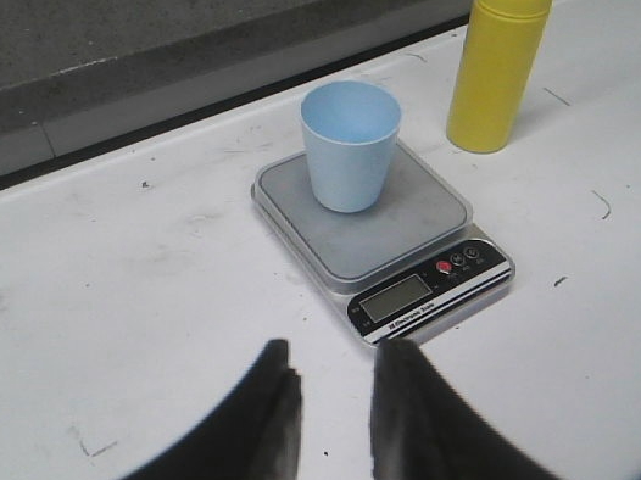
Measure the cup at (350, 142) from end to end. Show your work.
Actual size ≈ 10.1 cm
Edges: (350, 81), (350, 212)
Apparent size = 212 − 81 = 131 px
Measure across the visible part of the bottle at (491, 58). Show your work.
Actual size ≈ 6.0 cm
Edges: (463, 50), (529, 70)
Apparent size = √((529 − 463)² + (70 − 50)²) = 69 px
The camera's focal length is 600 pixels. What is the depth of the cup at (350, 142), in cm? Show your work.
Depth = focal length × actual size ÷ apparent size = 600 × 10.1 ÷ 131 = 46.3 cm
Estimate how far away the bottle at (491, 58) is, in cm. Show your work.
Depth = focal length × actual size ÷ apparent size = 600 × 6.0 ÷ 69 = 52.2 cm
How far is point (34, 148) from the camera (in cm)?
53.6
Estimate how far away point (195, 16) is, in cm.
56.1
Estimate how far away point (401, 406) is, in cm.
10.0
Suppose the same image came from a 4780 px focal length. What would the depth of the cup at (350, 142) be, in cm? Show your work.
Depth = focal length × actual size ÷ apparent size = 4780 × 10.1 ÷ 131 = 368.5 cm
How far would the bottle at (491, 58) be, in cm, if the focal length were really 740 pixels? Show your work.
Depth = focal length × actual size ÷ apparent size = 740 × 6.0 ÷ 69 = 64.3 cm
